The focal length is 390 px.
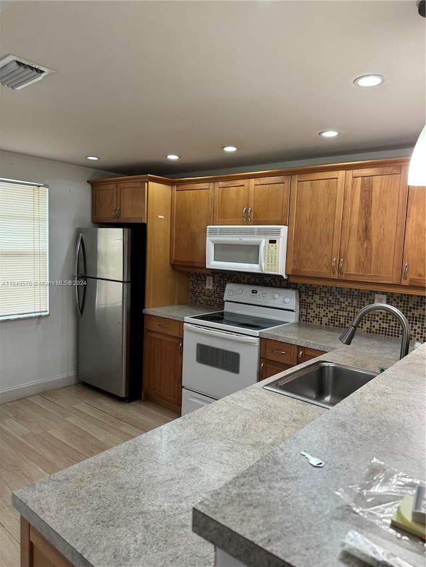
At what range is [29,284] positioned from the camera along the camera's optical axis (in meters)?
3.92

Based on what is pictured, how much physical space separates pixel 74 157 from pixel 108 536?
354 cm

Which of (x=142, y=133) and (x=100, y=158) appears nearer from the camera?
(x=142, y=133)

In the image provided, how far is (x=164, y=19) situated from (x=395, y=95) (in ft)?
4.01

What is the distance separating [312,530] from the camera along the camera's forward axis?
55cm

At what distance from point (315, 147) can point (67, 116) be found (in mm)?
1816

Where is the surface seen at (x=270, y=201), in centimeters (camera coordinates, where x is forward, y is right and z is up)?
(332, 48, 69)

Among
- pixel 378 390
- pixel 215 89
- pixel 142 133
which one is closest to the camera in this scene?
pixel 378 390

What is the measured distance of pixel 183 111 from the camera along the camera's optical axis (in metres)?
2.31

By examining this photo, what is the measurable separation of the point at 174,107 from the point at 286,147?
1160 millimetres

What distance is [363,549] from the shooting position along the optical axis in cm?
51

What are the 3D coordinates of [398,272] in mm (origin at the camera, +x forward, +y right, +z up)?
(2738, 1287, 74)

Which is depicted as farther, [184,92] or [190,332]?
[190,332]

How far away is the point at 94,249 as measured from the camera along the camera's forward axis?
399 centimetres

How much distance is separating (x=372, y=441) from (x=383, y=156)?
281 centimetres

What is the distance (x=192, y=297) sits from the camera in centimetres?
437

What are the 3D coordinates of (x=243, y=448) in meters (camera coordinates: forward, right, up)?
(1.29, 0.10, -0.54)

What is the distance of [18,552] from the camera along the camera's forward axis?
2031 mm

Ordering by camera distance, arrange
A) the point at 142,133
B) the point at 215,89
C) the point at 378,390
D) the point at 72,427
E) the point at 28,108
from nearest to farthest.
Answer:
the point at 378,390
the point at 215,89
the point at 28,108
the point at 142,133
the point at 72,427

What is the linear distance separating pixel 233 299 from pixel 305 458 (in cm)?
314

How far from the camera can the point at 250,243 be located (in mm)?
3359

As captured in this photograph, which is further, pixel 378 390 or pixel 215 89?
pixel 215 89

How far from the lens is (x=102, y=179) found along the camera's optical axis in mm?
4301
